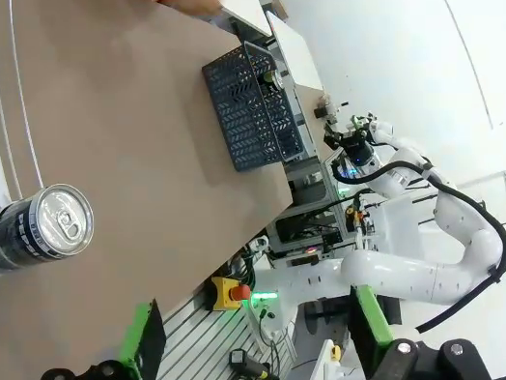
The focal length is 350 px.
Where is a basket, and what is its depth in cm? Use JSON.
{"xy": [258, 125], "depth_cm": 79.2}
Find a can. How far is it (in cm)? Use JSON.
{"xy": [48, 226], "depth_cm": 22.3}
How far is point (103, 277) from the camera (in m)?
0.424
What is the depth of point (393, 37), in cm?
360.6
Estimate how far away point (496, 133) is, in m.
3.275
